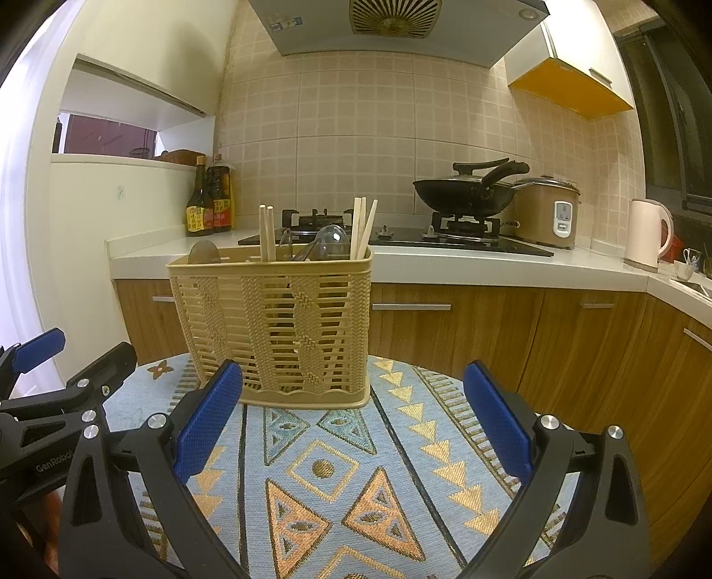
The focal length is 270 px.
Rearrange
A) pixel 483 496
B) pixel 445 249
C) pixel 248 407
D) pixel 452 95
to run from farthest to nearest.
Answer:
1. pixel 452 95
2. pixel 445 249
3. pixel 248 407
4. pixel 483 496

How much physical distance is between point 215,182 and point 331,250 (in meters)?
0.816

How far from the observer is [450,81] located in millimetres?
829

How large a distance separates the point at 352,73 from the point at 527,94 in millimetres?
783

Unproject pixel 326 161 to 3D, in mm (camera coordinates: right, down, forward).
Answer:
(-107, -487, 954)

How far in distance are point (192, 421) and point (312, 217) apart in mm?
684

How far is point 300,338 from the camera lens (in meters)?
0.224

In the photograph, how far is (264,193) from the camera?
0.989 meters

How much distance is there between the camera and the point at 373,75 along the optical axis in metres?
0.836

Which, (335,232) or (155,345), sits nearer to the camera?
(335,232)

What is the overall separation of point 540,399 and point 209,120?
4.985ft

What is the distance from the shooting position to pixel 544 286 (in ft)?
1.507

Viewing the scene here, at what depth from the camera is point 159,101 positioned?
58.0 centimetres

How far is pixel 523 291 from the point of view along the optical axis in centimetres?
48.0

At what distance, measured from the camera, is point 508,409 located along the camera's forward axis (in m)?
0.075

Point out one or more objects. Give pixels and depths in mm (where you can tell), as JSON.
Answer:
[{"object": "rice cooker", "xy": [547, 214], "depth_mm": 750}, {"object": "black wok", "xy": [467, 196], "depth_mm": 632}, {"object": "white kitchen counter", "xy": [445, 263], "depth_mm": 451}, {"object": "gas hob", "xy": [400, 235]}, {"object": "pale kettle", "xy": [647, 235]}]

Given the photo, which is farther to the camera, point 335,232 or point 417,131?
point 417,131

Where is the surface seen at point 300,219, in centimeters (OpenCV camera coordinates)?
(-15.2, -19.8, 73.7)
